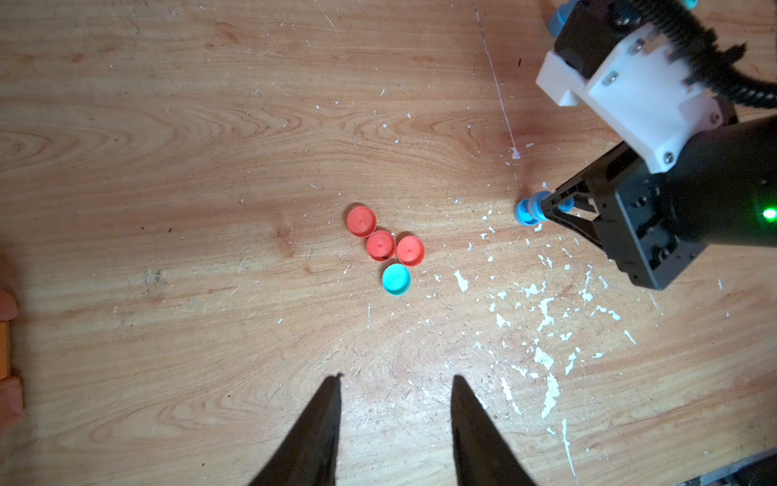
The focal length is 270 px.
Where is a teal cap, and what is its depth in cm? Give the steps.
Location: (395, 278)
Endpoints: (385, 268), (408, 290)
Apparent size = √((408 - 385)² + (290 - 268)²) = 32 px
Actual size ≈ 2.7 cm
Depth = focal length × actual size / apparent size = 270 × 2.7 / 32 = 22.8 cm
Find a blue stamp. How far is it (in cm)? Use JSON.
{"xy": [530, 211], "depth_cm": 26.5}
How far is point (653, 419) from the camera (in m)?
0.285
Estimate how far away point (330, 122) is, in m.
0.253
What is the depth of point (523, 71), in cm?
29.9
